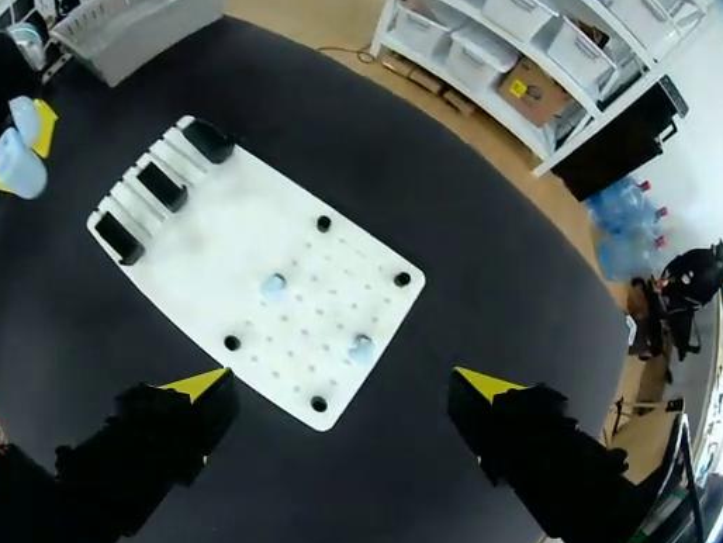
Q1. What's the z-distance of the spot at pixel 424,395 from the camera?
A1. Roughly 9.3 in.

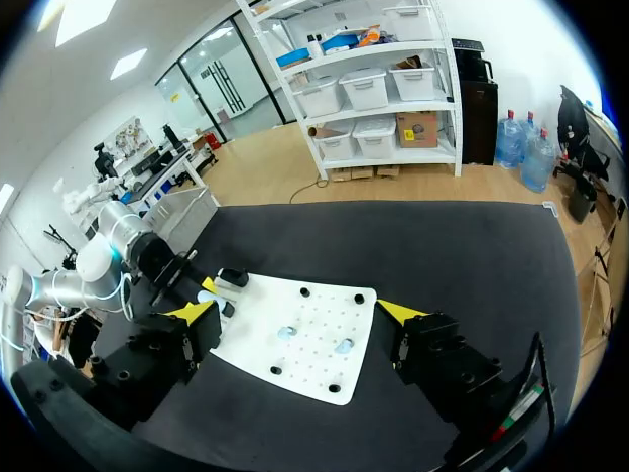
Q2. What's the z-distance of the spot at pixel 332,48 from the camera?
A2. Roughly 36.4 in.

